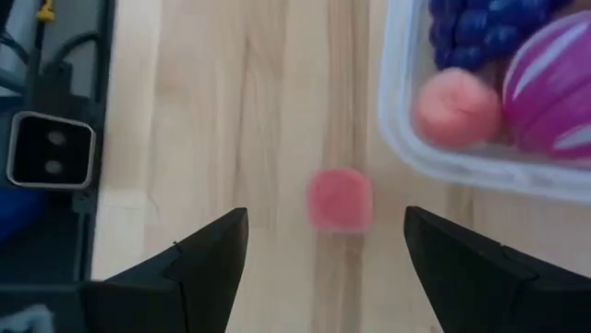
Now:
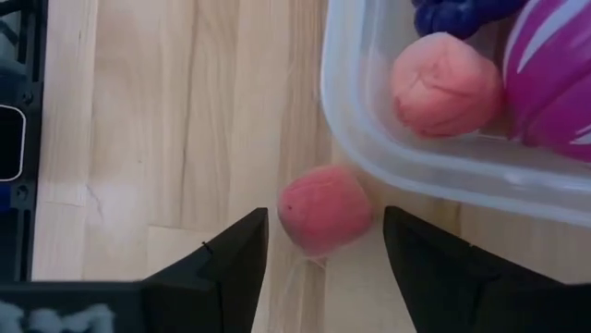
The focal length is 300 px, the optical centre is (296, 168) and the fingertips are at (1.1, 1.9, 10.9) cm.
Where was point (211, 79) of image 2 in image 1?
[261, 101]
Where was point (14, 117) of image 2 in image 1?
[83, 132]
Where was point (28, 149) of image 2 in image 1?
[93, 160]
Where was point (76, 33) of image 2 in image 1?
[138, 61]
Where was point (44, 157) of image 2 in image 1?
[105, 167]
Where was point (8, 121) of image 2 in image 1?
[77, 135]
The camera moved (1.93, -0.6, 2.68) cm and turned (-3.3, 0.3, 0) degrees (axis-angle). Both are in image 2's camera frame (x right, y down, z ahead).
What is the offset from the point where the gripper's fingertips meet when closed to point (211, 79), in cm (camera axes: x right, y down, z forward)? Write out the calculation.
Same point in image 1: (261, 101)
Lens distortion: small
Corrected for the turn = (261, 101) rotated by (3.3, -0.3, 0) degrees = (259, 83)
Shift in x = 259 − 211 = 48 px
Pixels from centre = 259 − 296 = -37 px
Depth = (focal length × move right − pixels from centre × move ahead) ÷ shift = (300 × 1.93 − (-37) × 2.68) ÷ 48 = (579 − (-99.16)) ÷ 48 = 678.16 ÷ 48 = 14.1 cm
Right of the camera = (x − centre x) × depth ÷ focal length = (211 − 296) × 14.1 ÷ 300 = -4.0 cm
Down from the camera = (y − centre y) × depth ÷ focal length = (79 − 168) × 14.1 ÷ 300 = -4.2 cm
Offset = (right, down, depth) − fingertips = (-4.0, -4.2, 14.1) − (1.1, 1.9, 10.9) = (-5.1, -6.1, 3.2) cm
Would the fingertips close on that exact spot? no
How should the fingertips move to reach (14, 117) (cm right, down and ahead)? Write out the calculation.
Same point in image 1: (83, 132)
Lens distortion: small
Corrected for the turn = (83, 132) rotated by (3.3, -0.3, 0) degrees = (79, 114)
Shift in x = 79 − 14 = 65 px
Pixels from centre = 79 − 296 = -217 px
Depth = (focal length × move right − pixels from centre × move ahead) ÷ shift = (300 × 1.93 − (-217) × 2.68) ÷ 65 = (579 − (-581.56)) ÷ 65 = 1160.56 ÷ 65 = 17.9 cm
Right of the camera ≈ -17.1 cm
Down from the camera ≈ -3.0 cm
Offset = (right, down, depth) − fingertips = (-17.1, -3.0, 17.9) − (1.1, 1.9, 10.9) = (-18.2, -4.9, 7.0) cm
Would the fingertips close on that exact spot? no
